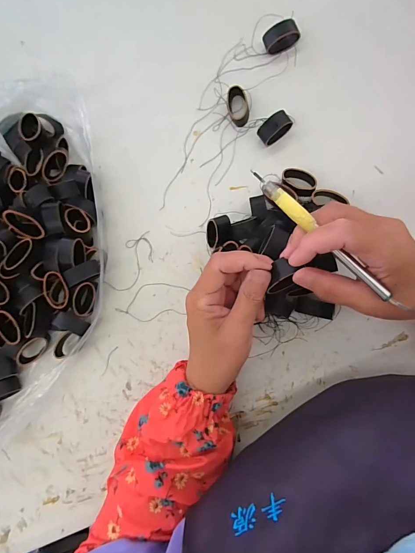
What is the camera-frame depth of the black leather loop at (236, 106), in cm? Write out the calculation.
Opposite edges: (234, 85), (241, 127)
Physical size across the line of sight ≈ 4.9 cm
Size in pixels = √((241 − 234)² + (127 − 85)²) = 43 px
Focal length ≈ 320 px
Distance = focal length × physical size ÷ size in pixels = 320 × 4.9 ÷ 43 = 36.5 cm
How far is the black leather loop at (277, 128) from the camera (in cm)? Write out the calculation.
Opposite edges: (260, 139), (289, 116)
Physical size across the line of sight ≈ 4.2 cm
Size in pixels = √((289 − 260)² + (139 − 116)²) = 37 px
Distance = focal length × physical size ÷ size in pixels = 320 × 4.2 ÷ 37 = 36.3 cm
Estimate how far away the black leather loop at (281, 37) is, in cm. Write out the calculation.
Opposite edges: (263, 45), (298, 28)
Physical size across the line of sight ≈ 4.4 cm
Size in pixels = √((298 − 263)² + (45 − 28)²) = 39 px
Distance = focal length × physical size ÷ size in pixels = 320 × 4.4 ÷ 39 = 36.1 cm
